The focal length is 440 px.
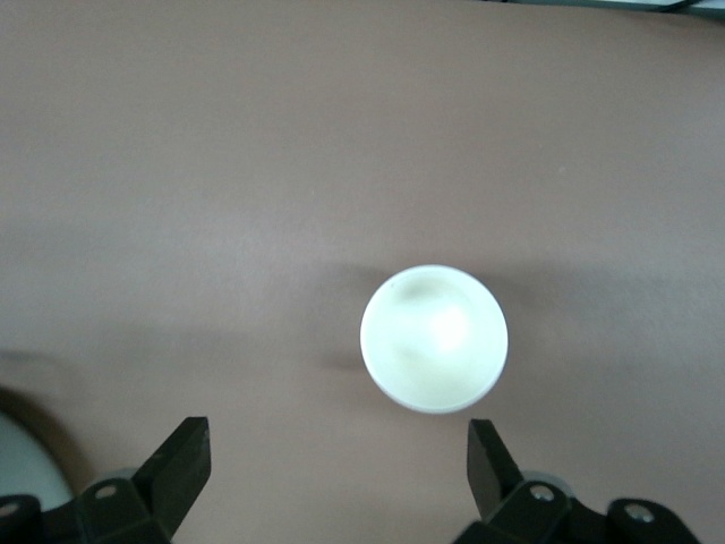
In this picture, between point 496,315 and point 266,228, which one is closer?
point 496,315

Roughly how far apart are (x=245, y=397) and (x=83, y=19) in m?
0.306

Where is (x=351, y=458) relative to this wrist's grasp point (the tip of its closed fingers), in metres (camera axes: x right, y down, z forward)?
(0.000, 0.069, 0.153)

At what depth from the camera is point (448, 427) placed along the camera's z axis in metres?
0.313

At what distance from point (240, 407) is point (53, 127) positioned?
0.253 meters

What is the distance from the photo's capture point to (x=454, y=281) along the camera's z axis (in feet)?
0.807

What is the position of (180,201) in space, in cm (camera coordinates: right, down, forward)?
(-13.7, -5.6, 32.3)

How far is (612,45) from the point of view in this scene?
30.4cm

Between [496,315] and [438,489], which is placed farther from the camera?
[438,489]

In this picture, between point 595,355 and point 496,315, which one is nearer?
point 496,315

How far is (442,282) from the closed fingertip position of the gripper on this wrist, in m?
0.123

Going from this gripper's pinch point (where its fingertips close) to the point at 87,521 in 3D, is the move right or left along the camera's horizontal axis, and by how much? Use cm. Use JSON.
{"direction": "left", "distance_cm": 5.2}

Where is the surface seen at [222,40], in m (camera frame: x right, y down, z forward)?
(-0.105, -0.174, 0.320)

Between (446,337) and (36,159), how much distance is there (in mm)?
332

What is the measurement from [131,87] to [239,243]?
0.466ft

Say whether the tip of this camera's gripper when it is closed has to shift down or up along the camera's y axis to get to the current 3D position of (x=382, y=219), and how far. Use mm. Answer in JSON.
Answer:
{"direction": "up", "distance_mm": 103}

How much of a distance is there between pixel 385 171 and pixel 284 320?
12.9cm

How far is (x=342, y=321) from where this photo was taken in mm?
317

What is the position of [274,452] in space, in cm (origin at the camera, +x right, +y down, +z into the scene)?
(-6.7, 12.9, 32.0)

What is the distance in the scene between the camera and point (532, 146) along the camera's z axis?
1.010 ft

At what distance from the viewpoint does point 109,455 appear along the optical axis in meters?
0.327

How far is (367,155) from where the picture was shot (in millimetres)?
315

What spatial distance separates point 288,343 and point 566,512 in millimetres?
243

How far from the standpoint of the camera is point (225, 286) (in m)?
0.322

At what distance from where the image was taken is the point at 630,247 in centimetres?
30.4
